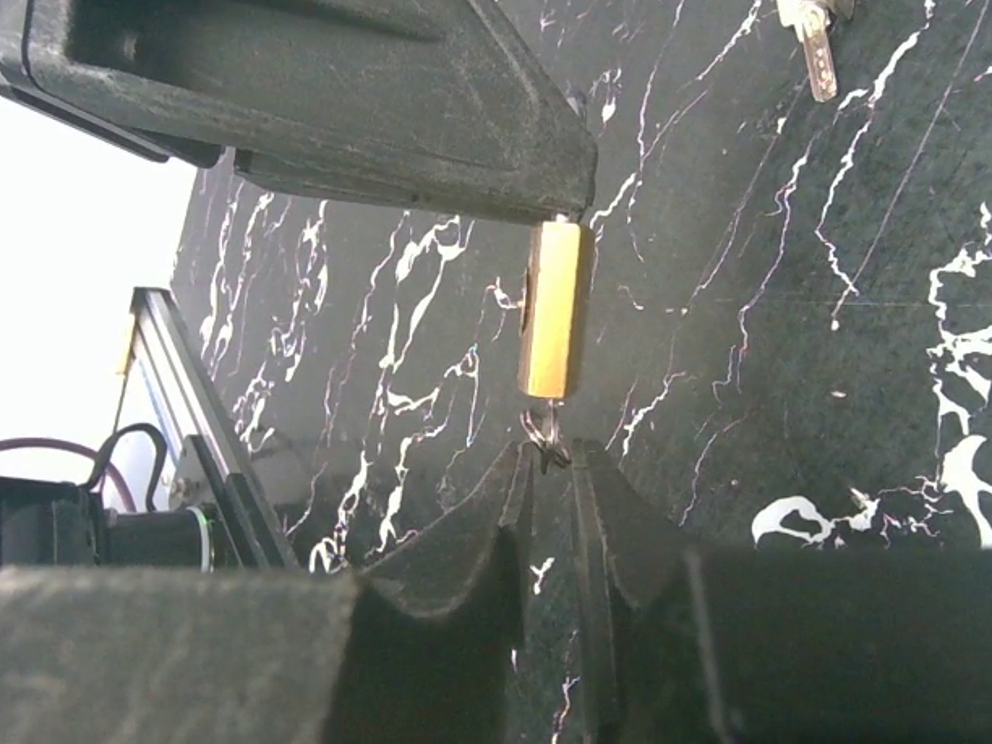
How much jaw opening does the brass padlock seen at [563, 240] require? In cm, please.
1.1 cm.
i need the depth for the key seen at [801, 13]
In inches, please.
7.4 in.
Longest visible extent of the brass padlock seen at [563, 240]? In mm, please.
31 mm.
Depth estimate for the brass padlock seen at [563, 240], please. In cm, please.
12.0 cm.
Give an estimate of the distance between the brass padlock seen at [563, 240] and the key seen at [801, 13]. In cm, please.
12.0 cm.
